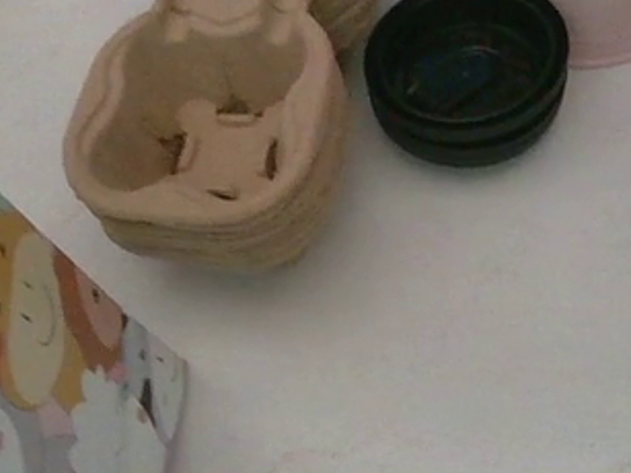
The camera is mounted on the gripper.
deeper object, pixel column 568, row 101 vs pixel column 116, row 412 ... Pixel column 568, row 101
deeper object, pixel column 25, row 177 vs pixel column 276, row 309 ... Pixel column 25, row 177
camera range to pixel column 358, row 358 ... 33.8 centimeters
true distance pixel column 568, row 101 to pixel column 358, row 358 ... 16.0 centimeters
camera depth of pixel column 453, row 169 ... 37.5 centimeters
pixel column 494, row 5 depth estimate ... 37.1 centimeters
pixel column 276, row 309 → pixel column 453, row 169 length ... 10.4 centimeters
